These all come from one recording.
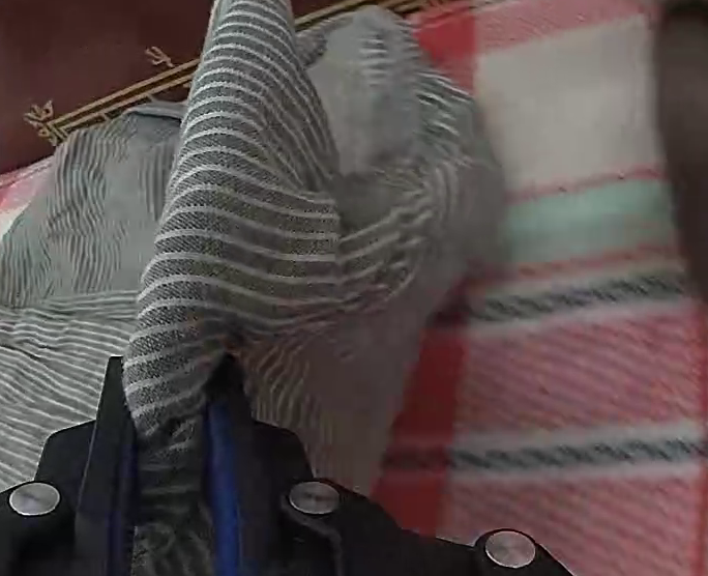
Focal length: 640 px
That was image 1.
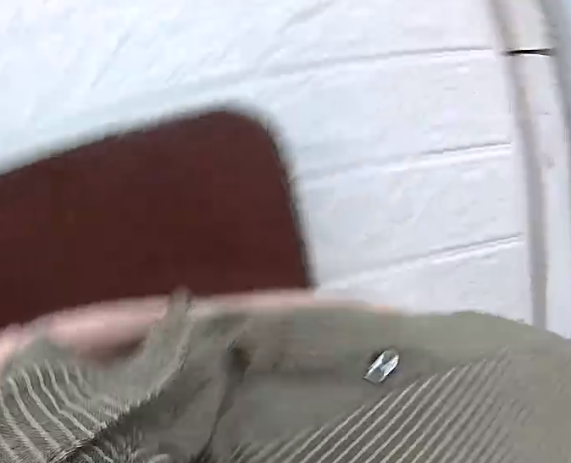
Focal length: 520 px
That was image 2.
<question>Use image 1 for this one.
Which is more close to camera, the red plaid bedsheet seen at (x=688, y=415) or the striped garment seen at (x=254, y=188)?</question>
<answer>striped garment</answer>
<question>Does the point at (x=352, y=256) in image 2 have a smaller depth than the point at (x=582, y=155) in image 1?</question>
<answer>No</answer>
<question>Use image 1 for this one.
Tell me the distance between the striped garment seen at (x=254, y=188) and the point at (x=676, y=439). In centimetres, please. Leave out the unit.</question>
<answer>13.4</answer>
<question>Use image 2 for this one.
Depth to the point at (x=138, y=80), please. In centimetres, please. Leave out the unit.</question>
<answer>35.4</answer>
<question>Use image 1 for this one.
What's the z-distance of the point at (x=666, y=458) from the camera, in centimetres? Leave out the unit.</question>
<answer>16.0</answer>
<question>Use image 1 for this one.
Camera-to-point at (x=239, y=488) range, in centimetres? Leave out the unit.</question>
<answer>8.6</answer>
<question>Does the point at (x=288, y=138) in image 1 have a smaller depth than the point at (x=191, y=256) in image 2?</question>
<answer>Yes</answer>
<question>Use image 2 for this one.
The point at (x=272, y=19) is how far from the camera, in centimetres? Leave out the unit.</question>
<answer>36.0</answer>
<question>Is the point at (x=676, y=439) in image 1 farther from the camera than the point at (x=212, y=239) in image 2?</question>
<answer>No</answer>
